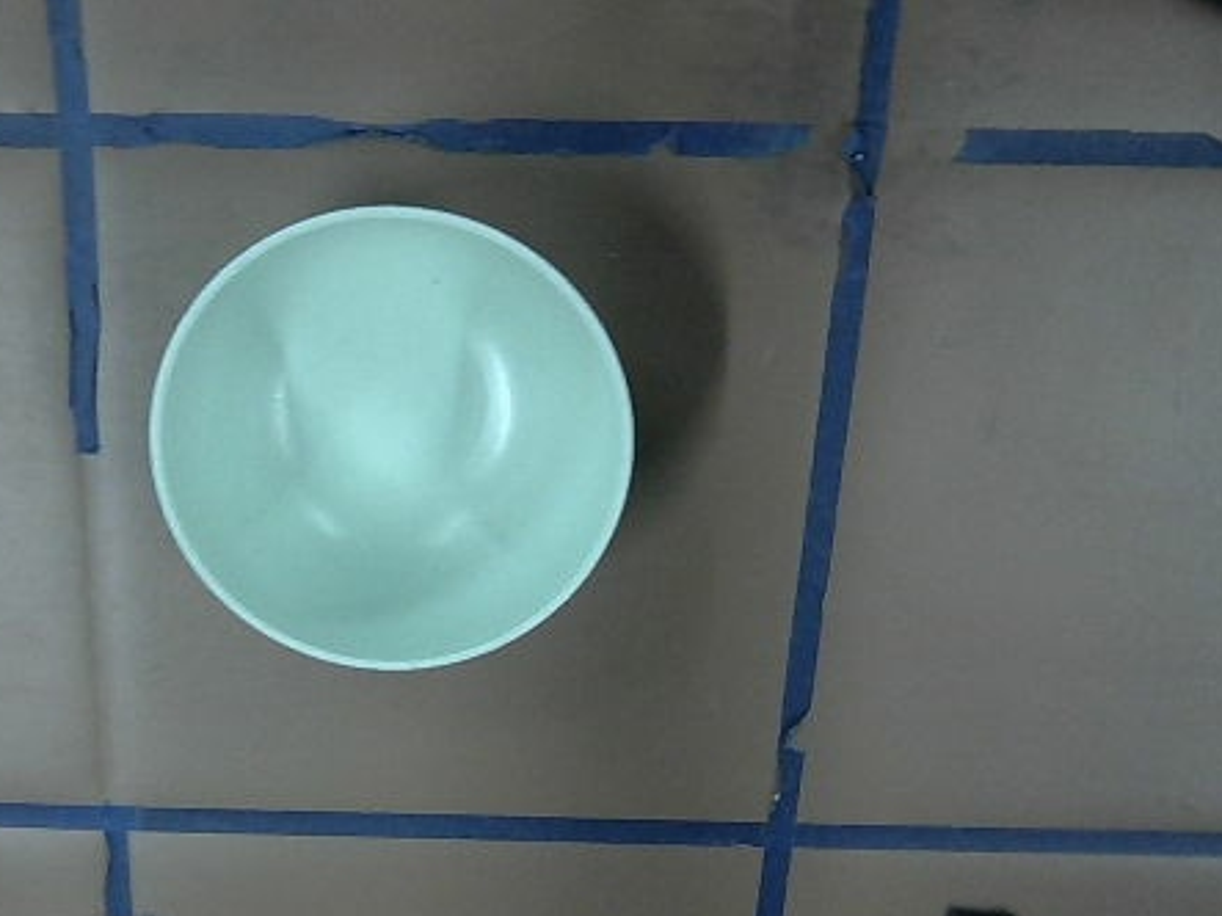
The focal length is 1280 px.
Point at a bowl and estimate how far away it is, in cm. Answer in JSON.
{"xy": [393, 415], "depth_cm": 37.8}
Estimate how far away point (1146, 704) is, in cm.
40.3
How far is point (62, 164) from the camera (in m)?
0.362
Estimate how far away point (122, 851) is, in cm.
43.1
